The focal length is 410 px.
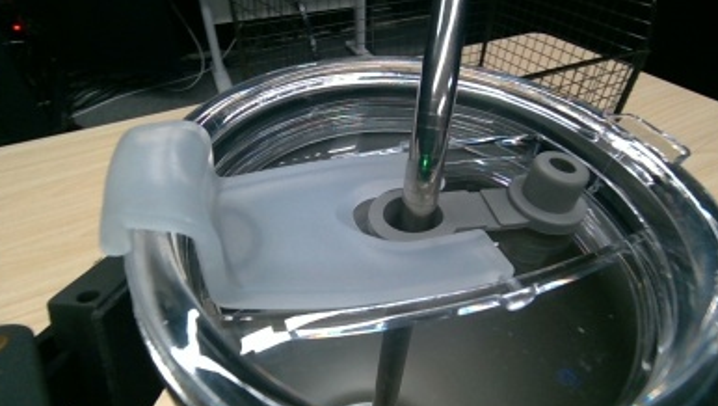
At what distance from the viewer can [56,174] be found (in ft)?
1.300

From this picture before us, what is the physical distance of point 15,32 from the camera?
65.83 inches

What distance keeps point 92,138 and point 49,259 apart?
0.583 feet

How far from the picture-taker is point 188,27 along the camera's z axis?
1936 millimetres

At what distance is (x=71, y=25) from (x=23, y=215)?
1.742 m

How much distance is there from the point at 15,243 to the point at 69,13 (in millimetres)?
1754

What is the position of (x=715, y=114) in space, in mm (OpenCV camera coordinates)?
(451, -112, 499)

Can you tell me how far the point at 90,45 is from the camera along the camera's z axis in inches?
67.88

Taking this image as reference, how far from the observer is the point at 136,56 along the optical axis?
173.3cm

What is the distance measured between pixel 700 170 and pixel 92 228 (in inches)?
23.07

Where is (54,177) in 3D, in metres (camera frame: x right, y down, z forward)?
(-0.293, -0.024, 0.391)

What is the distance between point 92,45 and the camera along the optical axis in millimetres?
1722

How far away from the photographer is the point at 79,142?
43.6 centimetres

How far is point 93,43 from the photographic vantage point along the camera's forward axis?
171.1cm

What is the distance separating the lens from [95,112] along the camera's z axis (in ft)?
5.646

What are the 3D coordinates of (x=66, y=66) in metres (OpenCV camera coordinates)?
(-1.308, -0.611, 1.818)
